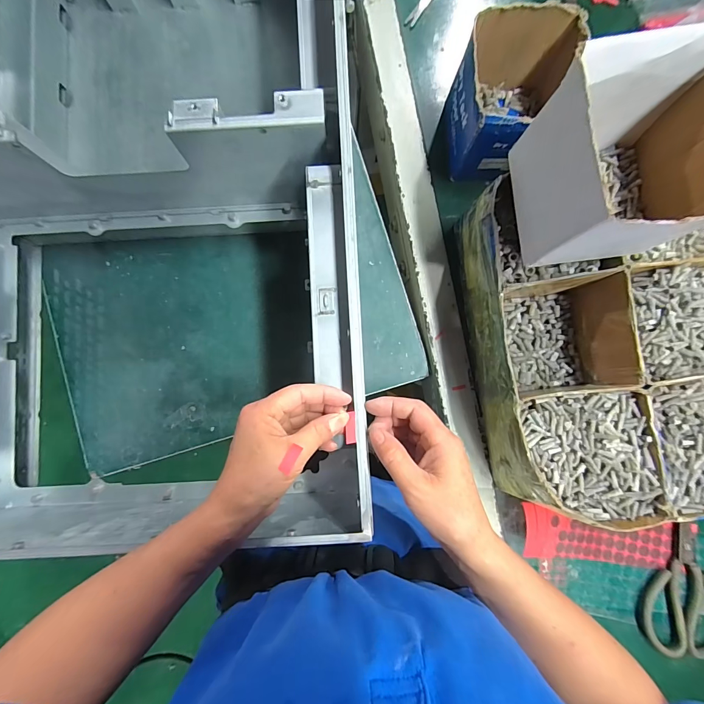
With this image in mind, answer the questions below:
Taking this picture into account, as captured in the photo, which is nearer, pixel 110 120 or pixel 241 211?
pixel 241 211

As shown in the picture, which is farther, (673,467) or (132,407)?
(132,407)

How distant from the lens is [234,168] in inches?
14.47

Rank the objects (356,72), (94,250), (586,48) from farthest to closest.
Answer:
(356,72) → (94,250) → (586,48)

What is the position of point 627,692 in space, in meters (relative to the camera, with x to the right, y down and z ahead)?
(0.188, 0.233, 0.238)

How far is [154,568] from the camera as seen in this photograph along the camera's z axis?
21.4cm

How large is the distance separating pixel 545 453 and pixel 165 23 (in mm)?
802

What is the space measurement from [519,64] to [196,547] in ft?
2.140

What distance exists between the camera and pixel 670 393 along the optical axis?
37.0 centimetres

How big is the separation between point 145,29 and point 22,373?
0.550 meters

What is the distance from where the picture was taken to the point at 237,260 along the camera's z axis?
506mm

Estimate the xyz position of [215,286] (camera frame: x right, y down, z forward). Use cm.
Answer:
(-19.7, -9.4, 50.3)

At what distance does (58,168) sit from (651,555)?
0.833 metres

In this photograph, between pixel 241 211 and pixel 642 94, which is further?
pixel 241 211

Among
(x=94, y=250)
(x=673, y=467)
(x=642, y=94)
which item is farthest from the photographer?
(x=94, y=250)

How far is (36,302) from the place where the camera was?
0.498 m

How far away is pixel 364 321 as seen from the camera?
50.4 centimetres

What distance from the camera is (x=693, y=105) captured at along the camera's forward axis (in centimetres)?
31.5

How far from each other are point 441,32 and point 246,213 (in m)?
0.418

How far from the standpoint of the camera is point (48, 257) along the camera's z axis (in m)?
0.507

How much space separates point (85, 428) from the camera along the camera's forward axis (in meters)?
0.484

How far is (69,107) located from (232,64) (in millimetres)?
254

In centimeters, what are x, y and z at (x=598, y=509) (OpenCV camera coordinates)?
(25.7, 16.5, 36.9)
